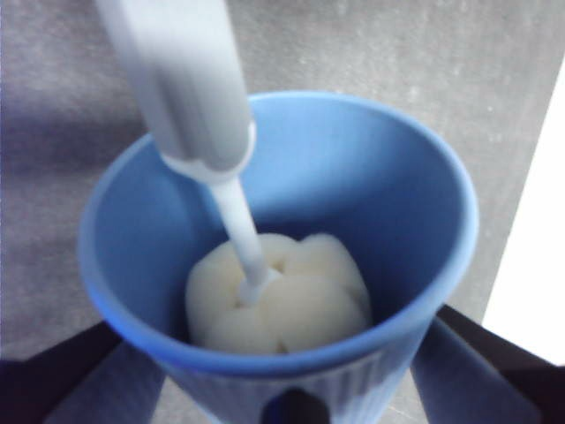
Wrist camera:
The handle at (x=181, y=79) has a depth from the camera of 0.067 m.
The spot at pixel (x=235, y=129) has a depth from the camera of 0.076 m.
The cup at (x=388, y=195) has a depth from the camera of 0.107 m.
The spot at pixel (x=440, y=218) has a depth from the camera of 0.086 m.
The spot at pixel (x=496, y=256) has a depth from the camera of 0.637 m.
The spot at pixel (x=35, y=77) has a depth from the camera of 0.124 m.
